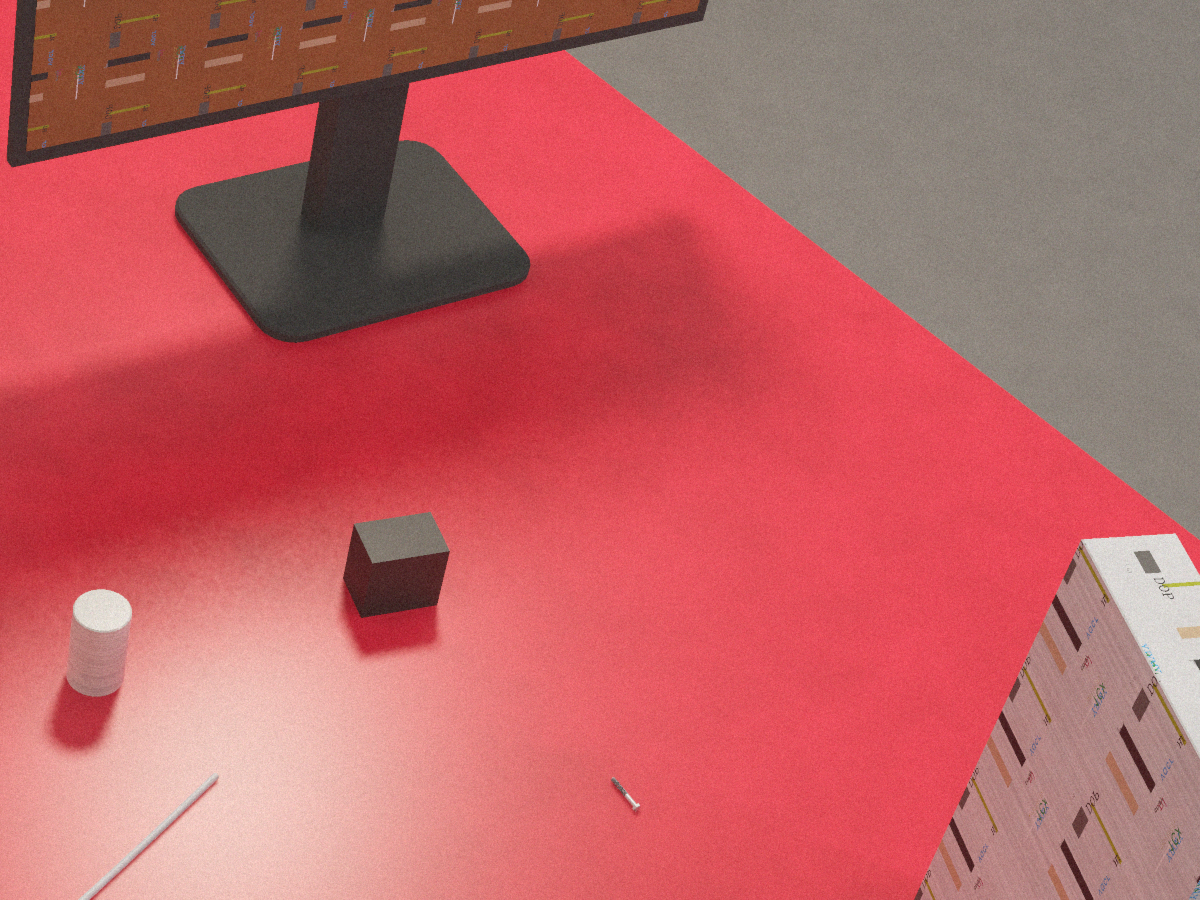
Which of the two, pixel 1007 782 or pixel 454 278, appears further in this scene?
pixel 454 278

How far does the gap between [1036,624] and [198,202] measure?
0.659 meters

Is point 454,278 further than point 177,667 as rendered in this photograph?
Yes

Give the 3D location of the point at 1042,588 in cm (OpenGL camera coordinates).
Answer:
(29.9, -9.4, -179.4)

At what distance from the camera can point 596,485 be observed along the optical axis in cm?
177.7

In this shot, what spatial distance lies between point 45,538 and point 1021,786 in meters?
0.622

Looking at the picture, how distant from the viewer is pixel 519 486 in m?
1.762

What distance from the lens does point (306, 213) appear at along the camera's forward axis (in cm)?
189.9

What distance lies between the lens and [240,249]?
1.864 metres

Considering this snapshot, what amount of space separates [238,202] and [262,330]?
13.0 centimetres

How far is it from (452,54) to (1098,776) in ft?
2.443

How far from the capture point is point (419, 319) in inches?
73.39

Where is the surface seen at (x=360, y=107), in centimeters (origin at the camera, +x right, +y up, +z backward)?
(-16.5, 23.6, -183.0)

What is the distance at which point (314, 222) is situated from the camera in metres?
1.893

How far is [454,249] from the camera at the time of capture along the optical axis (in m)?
1.913

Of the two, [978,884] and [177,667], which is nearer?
[978,884]

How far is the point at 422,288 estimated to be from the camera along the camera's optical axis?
187.4 centimetres
